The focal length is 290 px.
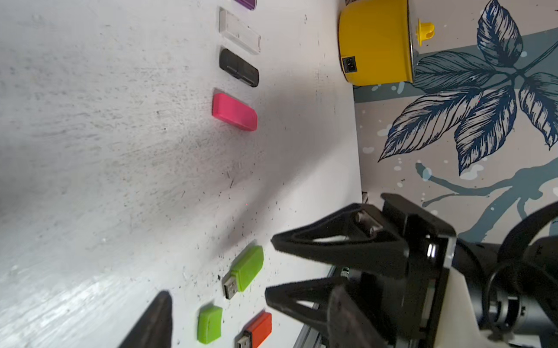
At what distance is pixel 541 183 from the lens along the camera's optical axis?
0.620 meters

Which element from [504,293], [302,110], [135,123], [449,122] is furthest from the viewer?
[449,122]

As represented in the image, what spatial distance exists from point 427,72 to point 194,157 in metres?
0.613

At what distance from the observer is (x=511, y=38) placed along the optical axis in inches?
22.24

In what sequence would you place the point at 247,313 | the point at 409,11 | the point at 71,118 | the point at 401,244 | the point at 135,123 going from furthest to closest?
the point at 409,11 > the point at 247,313 > the point at 401,244 > the point at 135,123 > the point at 71,118

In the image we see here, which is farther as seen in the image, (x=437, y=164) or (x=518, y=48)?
(x=437, y=164)

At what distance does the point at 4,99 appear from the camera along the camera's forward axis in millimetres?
103

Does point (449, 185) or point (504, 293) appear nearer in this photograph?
point (504, 293)

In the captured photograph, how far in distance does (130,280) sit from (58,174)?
0.224ft

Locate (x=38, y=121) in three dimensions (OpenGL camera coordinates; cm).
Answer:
(-10.4, 2.1, -11.4)

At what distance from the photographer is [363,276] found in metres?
0.242

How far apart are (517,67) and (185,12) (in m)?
0.644

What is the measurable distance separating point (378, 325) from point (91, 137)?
20.8cm

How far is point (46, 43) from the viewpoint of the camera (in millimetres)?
114

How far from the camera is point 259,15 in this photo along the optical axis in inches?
11.20

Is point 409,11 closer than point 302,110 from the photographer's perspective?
No

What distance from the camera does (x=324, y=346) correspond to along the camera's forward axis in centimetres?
45.2

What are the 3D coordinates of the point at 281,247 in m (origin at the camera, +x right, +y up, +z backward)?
(0.000, -0.045, -0.201)

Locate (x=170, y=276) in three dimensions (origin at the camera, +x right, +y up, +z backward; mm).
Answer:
(-70, -60, -188)

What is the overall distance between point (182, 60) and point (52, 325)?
0.501 ft

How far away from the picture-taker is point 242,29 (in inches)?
9.52

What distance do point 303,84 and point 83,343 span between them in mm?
342

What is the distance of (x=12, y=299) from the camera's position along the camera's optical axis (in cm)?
11.2
